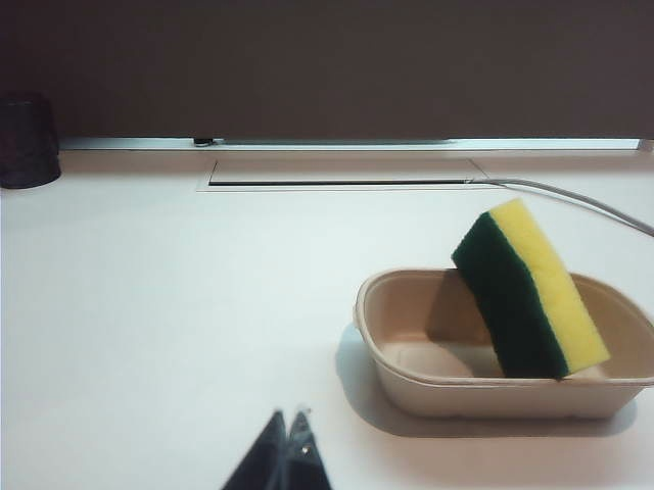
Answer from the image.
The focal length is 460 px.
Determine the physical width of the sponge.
about 6.2 centimetres

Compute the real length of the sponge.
about 10.1 centimetres

